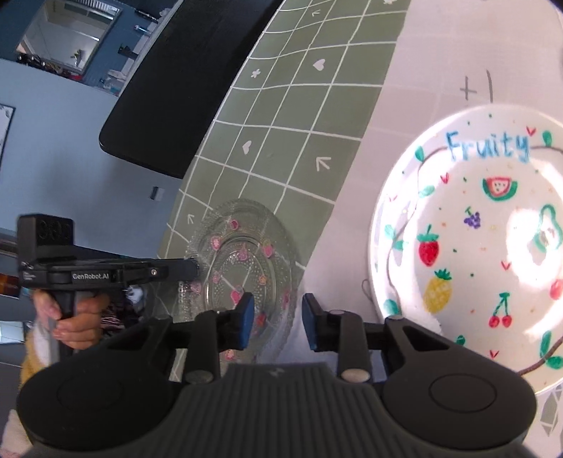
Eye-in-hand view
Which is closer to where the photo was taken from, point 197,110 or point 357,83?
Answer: Point 357,83.
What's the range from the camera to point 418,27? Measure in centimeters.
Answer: About 14.7 cm.
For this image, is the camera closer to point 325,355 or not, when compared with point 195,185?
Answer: Yes.
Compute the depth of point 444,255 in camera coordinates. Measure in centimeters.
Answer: About 11.4 cm.
